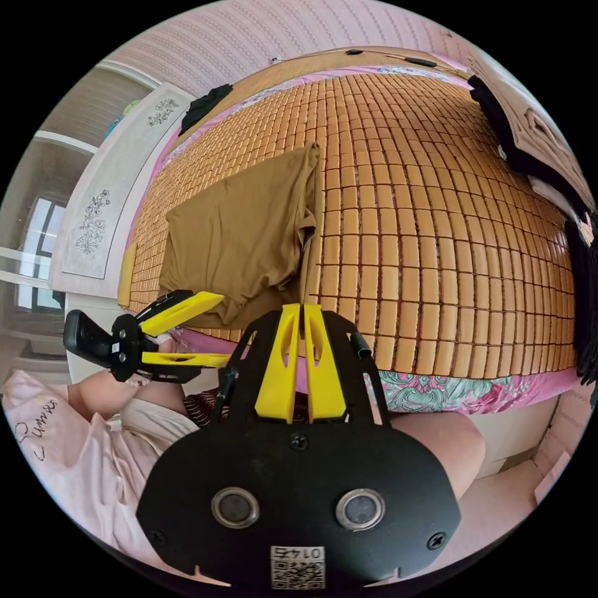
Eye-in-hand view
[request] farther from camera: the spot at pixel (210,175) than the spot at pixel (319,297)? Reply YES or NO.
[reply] YES
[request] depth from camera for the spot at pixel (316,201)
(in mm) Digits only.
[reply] 232
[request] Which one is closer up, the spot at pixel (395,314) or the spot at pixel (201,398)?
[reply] spot at pixel (395,314)
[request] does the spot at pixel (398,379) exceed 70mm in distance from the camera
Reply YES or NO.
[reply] YES
